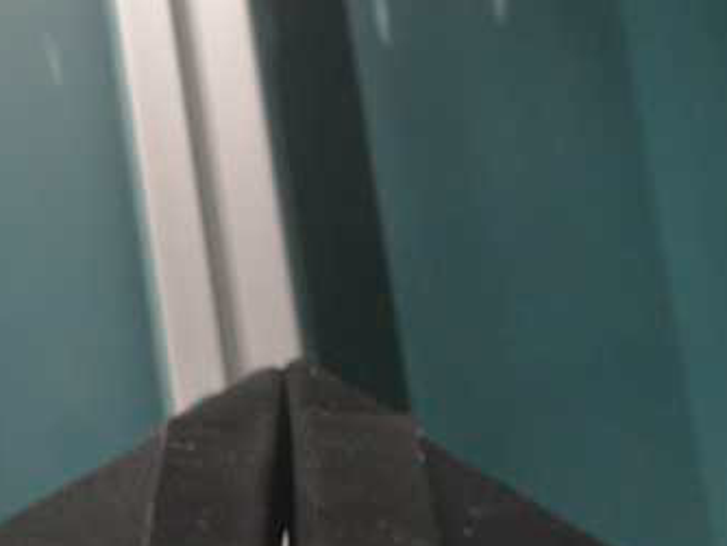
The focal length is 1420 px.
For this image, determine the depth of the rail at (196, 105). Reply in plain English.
In camera coordinates, the rail at (196, 105) has a depth of 0.325m.
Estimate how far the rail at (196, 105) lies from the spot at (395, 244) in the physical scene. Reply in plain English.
The actual distance between the spot at (395, 244) and the rail at (196, 105) is close to 0.066m.
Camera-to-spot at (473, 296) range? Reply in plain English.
The spot at (473, 296) has a depth from the camera of 0.358m.
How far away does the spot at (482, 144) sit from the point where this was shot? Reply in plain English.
The camera is separated from the spot at (482, 144) by 0.363m.
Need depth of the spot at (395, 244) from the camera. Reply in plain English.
The camera is separated from the spot at (395, 244) by 0.360m.
